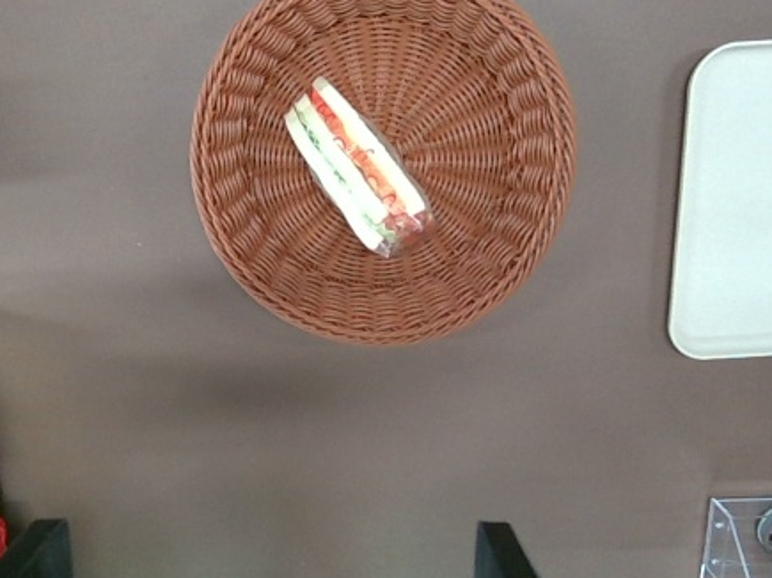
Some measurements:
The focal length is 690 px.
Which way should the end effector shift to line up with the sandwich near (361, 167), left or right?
right
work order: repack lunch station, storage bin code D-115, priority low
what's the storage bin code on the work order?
it's D-115
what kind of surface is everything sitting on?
a plain grey-brown surface
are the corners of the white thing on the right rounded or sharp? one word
rounded
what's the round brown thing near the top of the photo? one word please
basket
